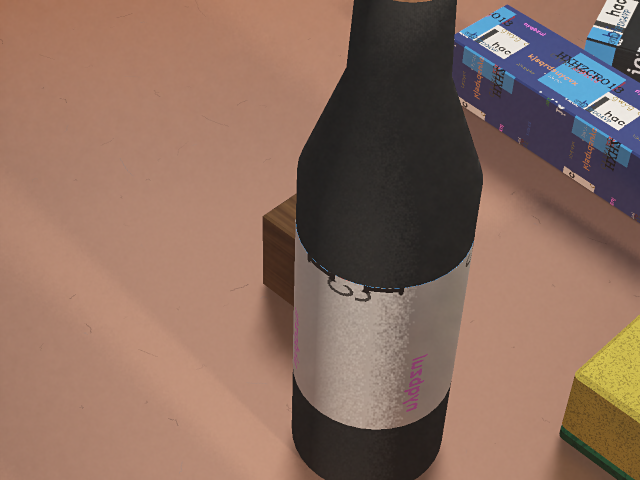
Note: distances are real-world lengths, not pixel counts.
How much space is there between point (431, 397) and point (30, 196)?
23.6 cm

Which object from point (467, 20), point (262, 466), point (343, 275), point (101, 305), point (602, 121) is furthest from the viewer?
point (467, 20)

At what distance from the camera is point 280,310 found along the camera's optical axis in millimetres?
559

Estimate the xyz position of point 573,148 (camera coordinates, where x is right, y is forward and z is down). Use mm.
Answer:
(119, 611, -43)

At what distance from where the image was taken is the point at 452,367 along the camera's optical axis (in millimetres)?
472

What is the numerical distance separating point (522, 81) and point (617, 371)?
0.180 m

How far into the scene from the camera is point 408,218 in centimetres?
39.4

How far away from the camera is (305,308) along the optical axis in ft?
1.452

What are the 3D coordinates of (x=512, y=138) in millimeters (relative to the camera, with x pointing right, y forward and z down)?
(95, 641, -50)

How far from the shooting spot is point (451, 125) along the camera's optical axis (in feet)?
1.279

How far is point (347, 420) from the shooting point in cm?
46.6

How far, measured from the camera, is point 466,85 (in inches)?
25.52

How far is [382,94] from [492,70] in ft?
0.863

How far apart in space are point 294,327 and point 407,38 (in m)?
0.140

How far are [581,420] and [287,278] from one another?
0.136m

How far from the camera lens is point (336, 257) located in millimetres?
411

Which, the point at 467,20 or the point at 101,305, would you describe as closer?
the point at 101,305

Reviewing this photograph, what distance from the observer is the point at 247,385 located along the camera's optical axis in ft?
1.737

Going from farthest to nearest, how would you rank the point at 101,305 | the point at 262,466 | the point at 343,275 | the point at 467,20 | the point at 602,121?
the point at 467,20
the point at 602,121
the point at 101,305
the point at 262,466
the point at 343,275

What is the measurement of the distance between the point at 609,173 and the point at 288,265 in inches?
6.43

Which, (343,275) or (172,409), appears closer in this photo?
(343,275)

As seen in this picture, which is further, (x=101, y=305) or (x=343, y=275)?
(x=101, y=305)

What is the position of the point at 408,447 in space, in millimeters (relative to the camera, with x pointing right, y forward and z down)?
(33, 480, 77)
